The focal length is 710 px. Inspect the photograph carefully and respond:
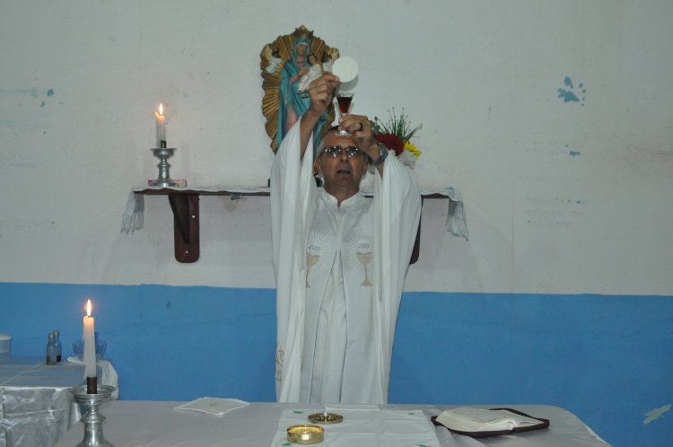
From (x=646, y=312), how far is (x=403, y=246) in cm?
156

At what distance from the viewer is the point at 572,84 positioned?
146 inches

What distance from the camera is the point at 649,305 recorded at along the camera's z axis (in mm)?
3754

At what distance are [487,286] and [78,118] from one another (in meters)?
2.29

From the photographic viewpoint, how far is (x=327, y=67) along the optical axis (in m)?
3.59

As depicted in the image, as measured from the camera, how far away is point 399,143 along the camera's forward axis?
324cm

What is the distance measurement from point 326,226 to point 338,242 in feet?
0.31

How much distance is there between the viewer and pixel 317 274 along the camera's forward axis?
3.07m

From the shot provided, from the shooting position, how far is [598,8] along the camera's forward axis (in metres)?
3.70

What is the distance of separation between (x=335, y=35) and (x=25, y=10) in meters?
1.59

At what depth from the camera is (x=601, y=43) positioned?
3.71m

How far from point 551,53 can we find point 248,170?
168cm

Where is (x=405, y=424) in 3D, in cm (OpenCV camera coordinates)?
(19, 54, 192)

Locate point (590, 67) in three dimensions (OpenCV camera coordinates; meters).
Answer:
(1.32, -0.81, 3.70)

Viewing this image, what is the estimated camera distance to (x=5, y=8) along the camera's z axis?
12.0 feet

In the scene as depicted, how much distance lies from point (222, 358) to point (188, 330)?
0.23m

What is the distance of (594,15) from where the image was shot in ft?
12.1

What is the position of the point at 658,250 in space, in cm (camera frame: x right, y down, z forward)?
(169, 14, 375)
